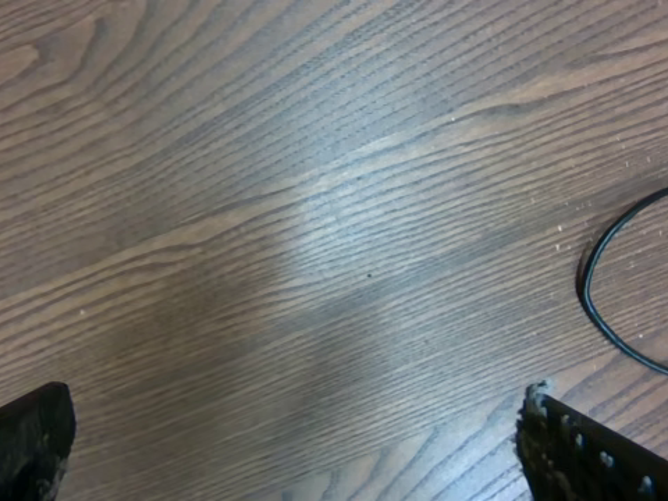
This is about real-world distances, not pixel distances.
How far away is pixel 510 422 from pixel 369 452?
84 mm

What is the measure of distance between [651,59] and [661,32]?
16mm

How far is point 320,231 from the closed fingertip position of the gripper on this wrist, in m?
0.163

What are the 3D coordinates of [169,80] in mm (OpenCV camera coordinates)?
(-90, -93, 240)

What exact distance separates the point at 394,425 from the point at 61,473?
0.663 ft

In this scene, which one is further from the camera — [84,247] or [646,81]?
[646,81]

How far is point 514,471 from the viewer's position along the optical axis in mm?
270

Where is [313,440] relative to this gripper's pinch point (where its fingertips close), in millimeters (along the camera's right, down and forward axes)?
(-5, 74, 162)

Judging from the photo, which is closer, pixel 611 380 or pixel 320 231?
pixel 320 231

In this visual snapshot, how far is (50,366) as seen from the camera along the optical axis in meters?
0.240

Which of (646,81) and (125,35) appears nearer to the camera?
(125,35)

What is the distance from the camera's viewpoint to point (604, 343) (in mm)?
271

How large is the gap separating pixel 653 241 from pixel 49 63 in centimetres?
35.4

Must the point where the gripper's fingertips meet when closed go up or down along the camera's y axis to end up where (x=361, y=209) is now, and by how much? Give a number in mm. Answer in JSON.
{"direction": "up", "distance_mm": 57}

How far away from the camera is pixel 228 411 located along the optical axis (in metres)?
0.251

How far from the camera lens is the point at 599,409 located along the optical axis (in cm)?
27.3

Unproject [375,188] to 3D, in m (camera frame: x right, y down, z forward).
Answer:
(0.022, -0.034, 0.254)

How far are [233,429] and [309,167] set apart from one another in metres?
0.153

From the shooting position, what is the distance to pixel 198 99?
0.795 ft

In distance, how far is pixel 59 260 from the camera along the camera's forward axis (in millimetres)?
238

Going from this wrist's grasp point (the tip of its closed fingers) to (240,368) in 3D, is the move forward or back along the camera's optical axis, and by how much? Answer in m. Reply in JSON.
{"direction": "forward", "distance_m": 0.156}

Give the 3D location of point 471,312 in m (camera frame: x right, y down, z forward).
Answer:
(0.077, 0.035, 0.263)

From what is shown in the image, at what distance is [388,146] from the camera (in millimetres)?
254

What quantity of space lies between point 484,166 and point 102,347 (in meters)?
0.237

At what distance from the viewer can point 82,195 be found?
238 mm
